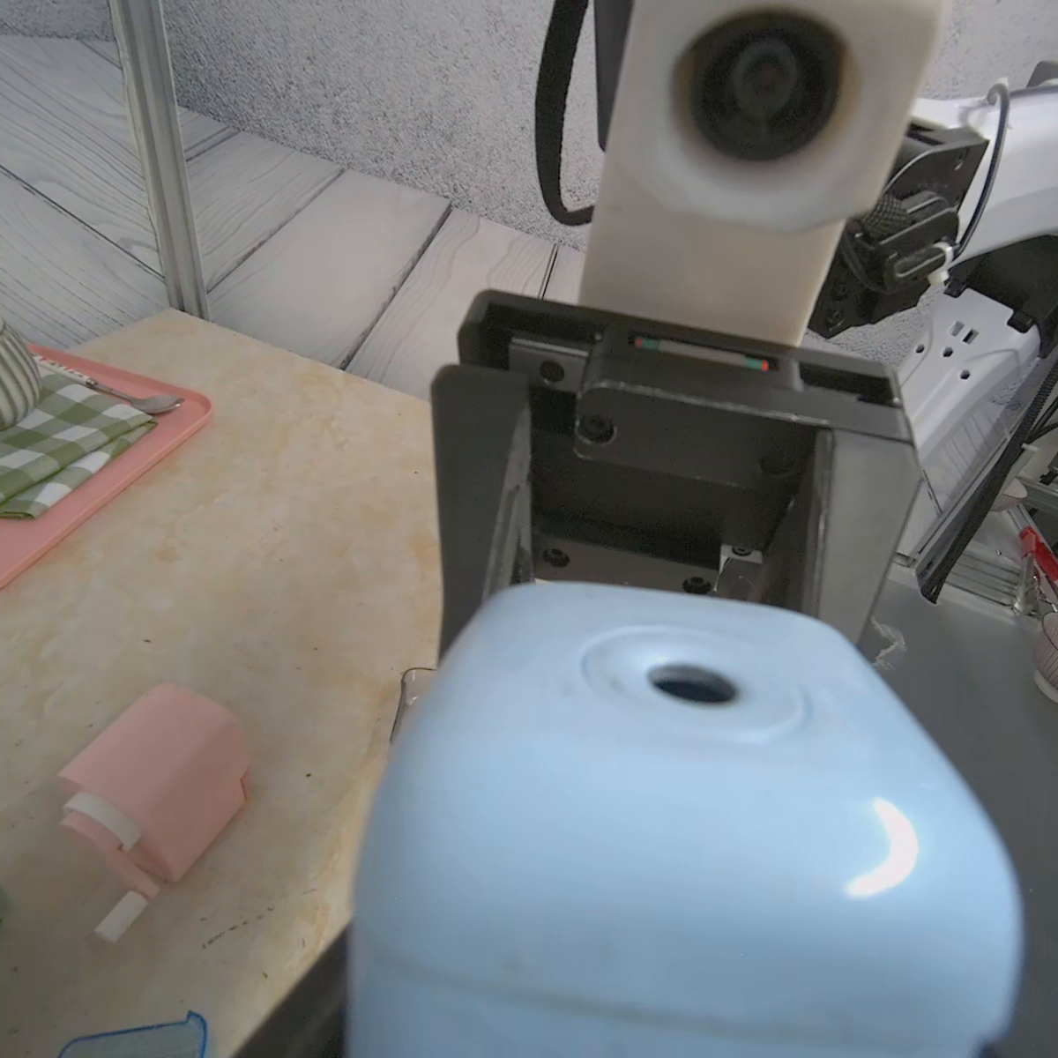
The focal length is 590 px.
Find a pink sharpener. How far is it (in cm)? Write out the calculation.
Position in the image: (163, 786)
Edge pixels: (89, 744), (198, 858)
Apparent span = sqrt((198 - 89)**2 + (858 - 744)**2) = 158 px
True span ~ 8.1 cm
Depth = focal length * true span / apparent span = 590 * 8.1 / 158 = 30.2 cm
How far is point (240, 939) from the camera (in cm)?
31.0
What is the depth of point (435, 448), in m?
0.112
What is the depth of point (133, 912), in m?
0.299
